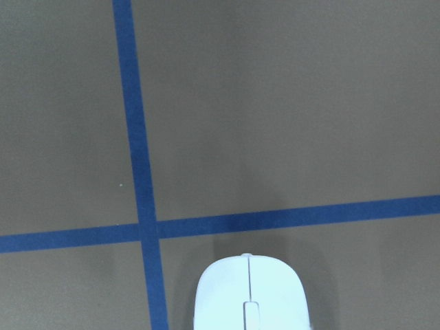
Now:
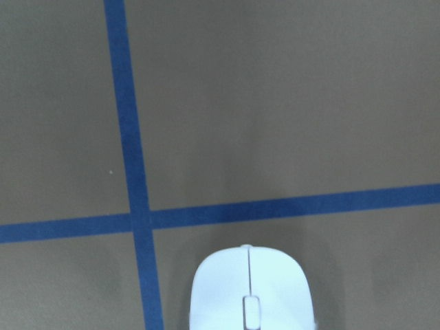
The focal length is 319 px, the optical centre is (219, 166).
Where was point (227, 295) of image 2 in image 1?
[228, 299]
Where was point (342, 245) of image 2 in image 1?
[336, 253]
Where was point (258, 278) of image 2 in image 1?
[258, 284]
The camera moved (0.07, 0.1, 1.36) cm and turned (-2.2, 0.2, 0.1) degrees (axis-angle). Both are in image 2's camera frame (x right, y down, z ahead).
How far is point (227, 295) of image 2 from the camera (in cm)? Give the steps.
Same point in image 1: (228, 299)
Lens distortion: small
Without the rotation = (228, 299) rotated by (2.2, -0.2, -0.1) degrees = (227, 285)
Shift in y = 285 - 295 = -10 px
Pixels from centre = 285 - 166 = 119 px
Depth = (focal length × move down - pixels from centre × move ahead) / shift = (319 × 0.1 - 119 × 1.36) / (-10) = (31.9 - 161.84) / (-10) = -129.94 / (-10) = 13.0 cm
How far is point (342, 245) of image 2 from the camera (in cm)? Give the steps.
Same point in image 1: (336, 253)
Lens distortion: small
Without the rotation = (336, 253) rotated by (2.2, -0.2, -0.1) degrees = (334, 240)
Shift in x = 334 - 342 = -8 px, too small to triangulate
Depth ≈ 16.0 cm
